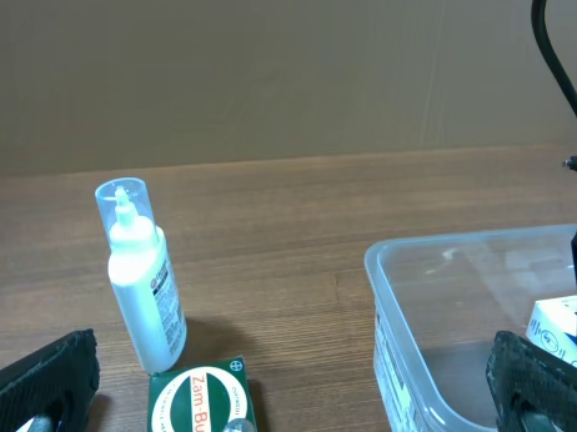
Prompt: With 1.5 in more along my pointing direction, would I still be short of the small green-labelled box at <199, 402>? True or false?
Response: true

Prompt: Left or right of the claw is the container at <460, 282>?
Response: right

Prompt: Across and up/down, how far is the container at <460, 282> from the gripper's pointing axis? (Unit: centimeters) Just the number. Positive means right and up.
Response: (12.0, -10.8)

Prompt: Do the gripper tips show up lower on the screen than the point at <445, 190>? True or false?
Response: true

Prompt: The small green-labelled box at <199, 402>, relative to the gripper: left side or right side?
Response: left

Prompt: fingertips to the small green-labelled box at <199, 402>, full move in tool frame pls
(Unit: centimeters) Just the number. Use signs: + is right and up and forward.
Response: (-5.8, -13.8, 9.5)

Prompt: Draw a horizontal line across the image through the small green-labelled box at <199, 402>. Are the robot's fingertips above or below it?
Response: above

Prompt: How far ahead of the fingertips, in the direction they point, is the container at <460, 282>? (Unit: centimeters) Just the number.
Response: 17.2

